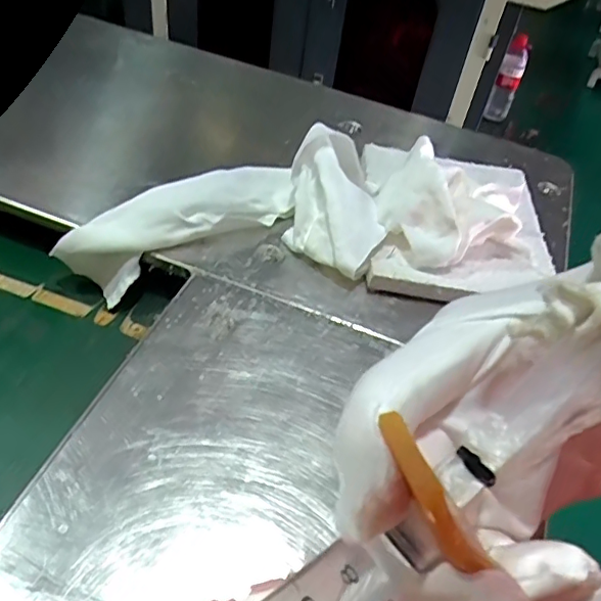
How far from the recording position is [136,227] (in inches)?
14.63

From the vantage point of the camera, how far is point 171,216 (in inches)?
14.88

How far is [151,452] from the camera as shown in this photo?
0.28m

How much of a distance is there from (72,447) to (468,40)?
1500 mm

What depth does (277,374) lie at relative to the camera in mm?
324

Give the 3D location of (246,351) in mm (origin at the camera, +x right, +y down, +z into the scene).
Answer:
(-31, 29, 334)

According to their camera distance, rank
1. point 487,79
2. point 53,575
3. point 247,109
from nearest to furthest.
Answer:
point 53,575, point 247,109, point 487,79

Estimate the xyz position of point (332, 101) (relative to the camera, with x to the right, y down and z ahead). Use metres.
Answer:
(0.032, -0.198, 0.572)

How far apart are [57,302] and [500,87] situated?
2463mm

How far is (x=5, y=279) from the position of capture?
1.302 ft

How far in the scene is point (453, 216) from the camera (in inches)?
14.55

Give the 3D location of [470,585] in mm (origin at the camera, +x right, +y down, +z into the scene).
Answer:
(36, 60, 121)

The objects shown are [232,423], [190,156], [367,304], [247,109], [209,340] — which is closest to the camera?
[232,423]

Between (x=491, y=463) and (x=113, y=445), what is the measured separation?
208mm

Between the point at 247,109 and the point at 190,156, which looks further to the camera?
the point at 190,156

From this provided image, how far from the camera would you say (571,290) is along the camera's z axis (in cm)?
13.5

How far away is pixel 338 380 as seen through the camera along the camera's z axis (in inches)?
12.96

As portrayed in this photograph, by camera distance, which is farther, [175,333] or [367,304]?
[367,304]

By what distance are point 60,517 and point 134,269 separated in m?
0.17

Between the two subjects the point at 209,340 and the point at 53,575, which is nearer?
the point at 53,575

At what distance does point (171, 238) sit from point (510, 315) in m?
0.26

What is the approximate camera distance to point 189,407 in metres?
0.30

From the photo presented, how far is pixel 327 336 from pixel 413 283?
0.222 ft
